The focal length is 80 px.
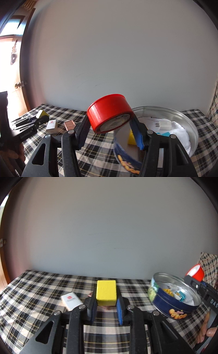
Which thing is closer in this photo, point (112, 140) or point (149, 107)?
point (112, 140)

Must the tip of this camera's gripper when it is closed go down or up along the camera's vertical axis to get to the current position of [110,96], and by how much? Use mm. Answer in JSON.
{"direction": "up", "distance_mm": 34}

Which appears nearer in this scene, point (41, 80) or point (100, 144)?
point (100, 144)

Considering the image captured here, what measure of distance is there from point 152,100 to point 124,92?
141mm

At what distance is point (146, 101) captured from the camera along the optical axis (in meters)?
0.368

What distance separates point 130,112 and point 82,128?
0.055m

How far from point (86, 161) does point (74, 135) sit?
0.165 meters

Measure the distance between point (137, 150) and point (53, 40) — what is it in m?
0.736

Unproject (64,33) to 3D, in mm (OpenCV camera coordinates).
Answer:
(-282, -380, 364)

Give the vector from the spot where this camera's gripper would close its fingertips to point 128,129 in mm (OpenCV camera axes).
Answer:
(67, 92, 147)

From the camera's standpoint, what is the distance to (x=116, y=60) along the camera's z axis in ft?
1.152

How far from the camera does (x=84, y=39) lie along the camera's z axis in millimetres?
355

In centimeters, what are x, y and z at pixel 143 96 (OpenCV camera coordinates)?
(15.6, 1.3, 36.6)

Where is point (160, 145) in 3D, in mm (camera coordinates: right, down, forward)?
(50, 52, 61)

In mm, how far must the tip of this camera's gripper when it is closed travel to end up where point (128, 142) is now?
124

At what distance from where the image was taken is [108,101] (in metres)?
0.085

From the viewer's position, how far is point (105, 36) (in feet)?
1.072

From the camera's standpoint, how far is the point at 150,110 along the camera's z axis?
0.313 m

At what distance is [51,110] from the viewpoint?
1.444 feet

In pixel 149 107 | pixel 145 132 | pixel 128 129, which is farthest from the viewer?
pixel 149 107

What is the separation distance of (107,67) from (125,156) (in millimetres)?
346

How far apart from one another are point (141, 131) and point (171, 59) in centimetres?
37.9

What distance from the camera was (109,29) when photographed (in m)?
0.310

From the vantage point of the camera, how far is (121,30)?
0.985 ft

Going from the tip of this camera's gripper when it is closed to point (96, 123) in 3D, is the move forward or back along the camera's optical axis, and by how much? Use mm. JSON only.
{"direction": "back", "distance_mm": 50}

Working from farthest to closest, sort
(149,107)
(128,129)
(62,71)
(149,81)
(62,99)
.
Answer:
1. (62,99)
2. (62,71)
3. (149,81)
4. (149,107)
5. (128,129)
